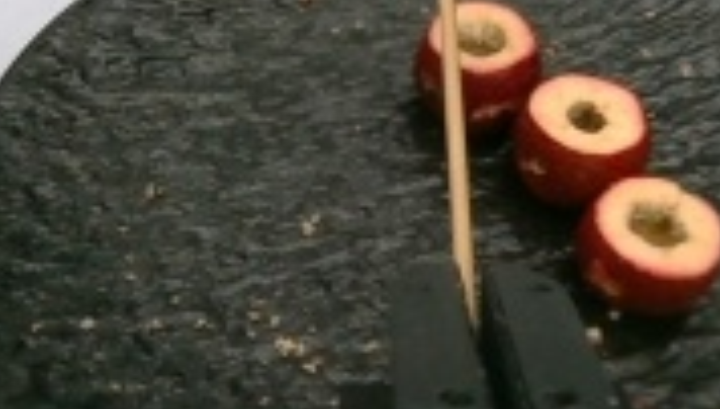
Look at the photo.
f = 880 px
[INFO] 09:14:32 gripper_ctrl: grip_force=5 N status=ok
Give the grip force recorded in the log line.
5 N
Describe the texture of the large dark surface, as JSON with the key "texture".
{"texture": "rough and uneven, with small ridges"}
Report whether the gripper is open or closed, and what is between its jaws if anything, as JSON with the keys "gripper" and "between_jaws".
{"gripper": "closed", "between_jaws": "thin light-brown stick"}
What is the distance between the camera and the spot at pixel [353, 30] in cm? A rough figure will do.
23
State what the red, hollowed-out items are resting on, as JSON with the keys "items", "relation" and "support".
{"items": "red hollowed-out fruits", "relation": "on", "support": "dark slate-like board"}
